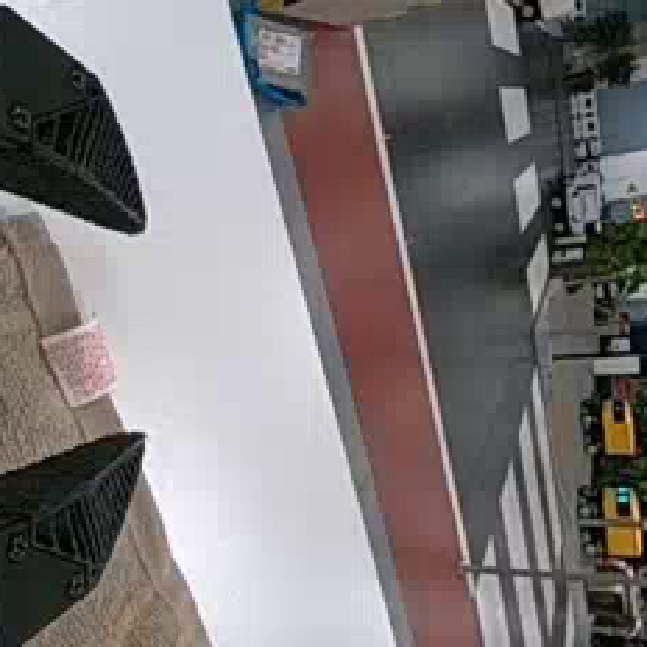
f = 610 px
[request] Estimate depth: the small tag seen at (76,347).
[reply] Its depth is about 21.3 cm.
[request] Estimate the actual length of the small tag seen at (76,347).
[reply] It's about 2.5 cm long.
